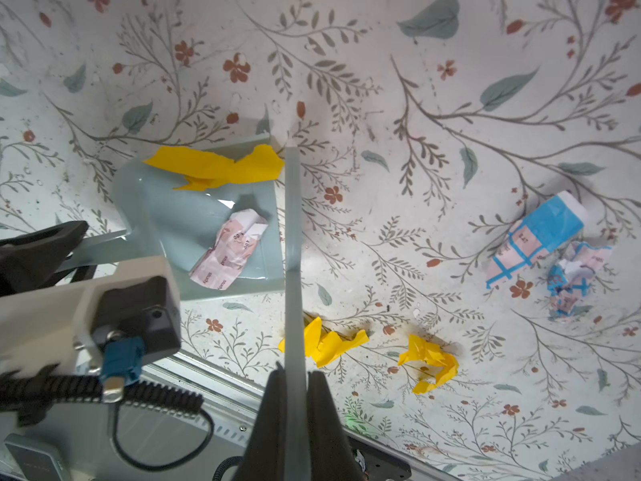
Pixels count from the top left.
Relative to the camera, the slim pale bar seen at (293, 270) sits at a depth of twelve centimetres.
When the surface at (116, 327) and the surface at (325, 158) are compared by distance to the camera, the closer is the surface at (116, 327).
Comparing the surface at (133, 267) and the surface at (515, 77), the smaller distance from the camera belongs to the surface at (133, 267).
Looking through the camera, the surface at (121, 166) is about twenty centimetres away.
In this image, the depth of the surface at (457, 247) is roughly twenty-three centimetres.
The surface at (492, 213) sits twenty-one centimetres from the camera.
